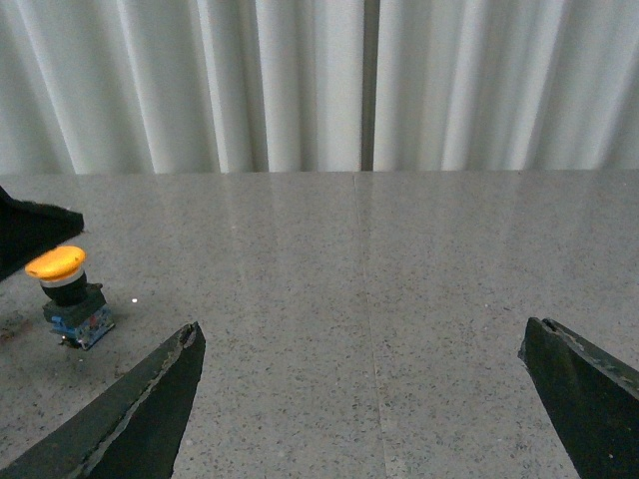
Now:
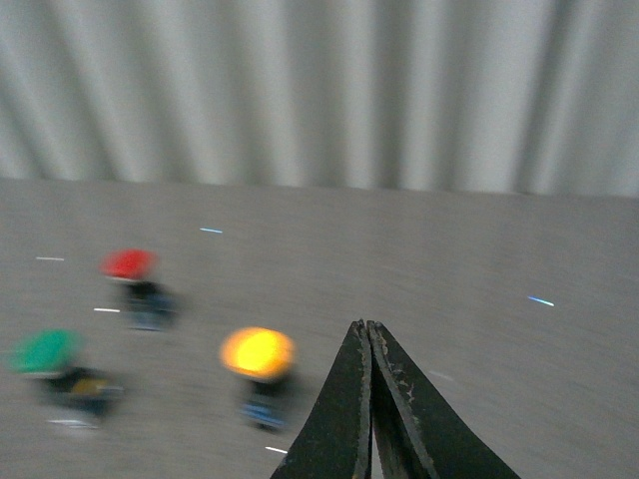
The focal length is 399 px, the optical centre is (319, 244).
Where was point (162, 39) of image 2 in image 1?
[20, 18]
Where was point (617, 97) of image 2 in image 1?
[435, 83]
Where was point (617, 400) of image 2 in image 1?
[397, 298]
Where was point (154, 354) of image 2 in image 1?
out of view
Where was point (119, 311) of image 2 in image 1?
out of view
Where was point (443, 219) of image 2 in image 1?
[299, 187]
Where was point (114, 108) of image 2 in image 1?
out of view
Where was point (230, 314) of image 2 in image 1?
hidden
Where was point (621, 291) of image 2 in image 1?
[428, 229]
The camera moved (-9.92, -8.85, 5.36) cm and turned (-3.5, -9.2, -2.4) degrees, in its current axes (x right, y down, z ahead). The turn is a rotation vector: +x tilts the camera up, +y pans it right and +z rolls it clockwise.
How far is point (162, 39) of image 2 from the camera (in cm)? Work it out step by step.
Same point in image 1: (20, 18)
Lens distortion: small
Corrected for the turn = (20, 18) rotated by (3.5, 9.2, 2.4) degrees = (111, -2)
Parallax in x = 111 - 162 = -51 px
Pixels from centre = 111 - 319 = -208 px
Depth = (focal length * move right - pixels from centre * move ahead) / parallax = (399 * (-9.92) - (-208) * 5.36) / (-51) = (-3958.08 - (-1114.88)) / (-51) = -2843.2 / (-51) = 55.7 cm
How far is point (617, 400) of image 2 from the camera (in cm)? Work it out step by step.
Same point in image 1: (397, 298)
Lens distortion: small
Corrected for the turn = (397, 298) rotated by (3.5, 9.2, 2.4) degrees = (464, 280)
Parallax in x = 464 - 617 = -153 px
Pixels from centre = 464 - 319 = 145 px
Depth = (focal length * move right - pixels from centre * move ahead) / parallax = (399 * (-9.92) - 145 * 5.36) / (-153) = (-3958.08 - 777.2) / (-153) = -4735.28 / (-153) = 30.9 cm
